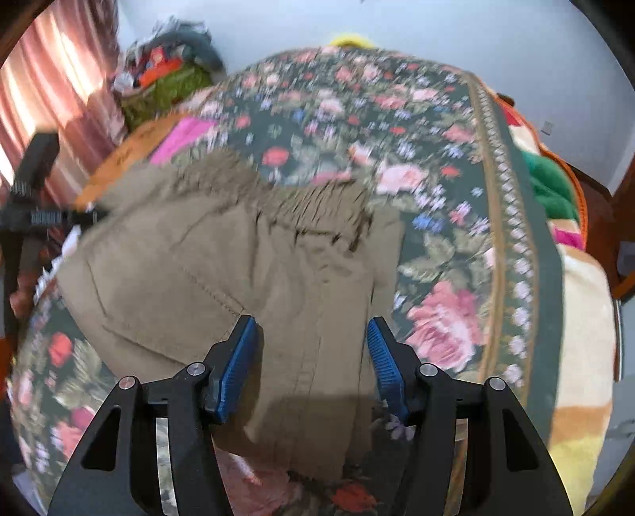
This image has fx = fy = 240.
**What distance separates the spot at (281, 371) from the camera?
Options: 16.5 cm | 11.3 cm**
11.3 cm

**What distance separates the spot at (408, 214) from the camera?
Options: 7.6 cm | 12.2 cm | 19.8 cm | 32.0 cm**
19.8 cm

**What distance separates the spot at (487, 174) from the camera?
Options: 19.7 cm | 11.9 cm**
19.7 cm

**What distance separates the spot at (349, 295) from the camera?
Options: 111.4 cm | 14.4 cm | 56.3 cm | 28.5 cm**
14.4 cm

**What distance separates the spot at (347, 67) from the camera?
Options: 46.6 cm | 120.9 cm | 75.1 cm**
46.6 cm

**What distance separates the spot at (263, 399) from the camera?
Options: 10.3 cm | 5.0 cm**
10.3 cm

